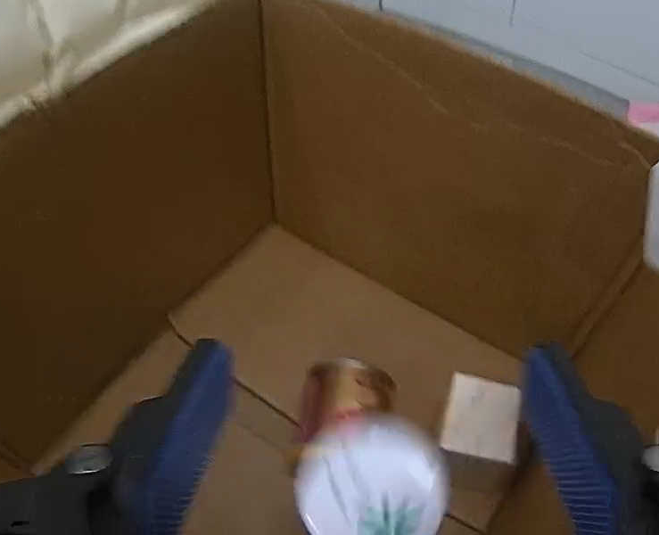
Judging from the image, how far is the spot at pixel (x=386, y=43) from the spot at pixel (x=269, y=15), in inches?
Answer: About 3.2 in.
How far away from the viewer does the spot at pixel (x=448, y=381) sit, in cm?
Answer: About 37.7 cm.
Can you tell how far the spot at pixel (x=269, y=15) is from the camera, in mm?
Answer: About 304 mm.
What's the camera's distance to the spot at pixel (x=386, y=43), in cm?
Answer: About 27.1 cm.
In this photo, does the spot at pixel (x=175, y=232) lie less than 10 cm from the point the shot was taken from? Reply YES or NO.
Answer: NO.
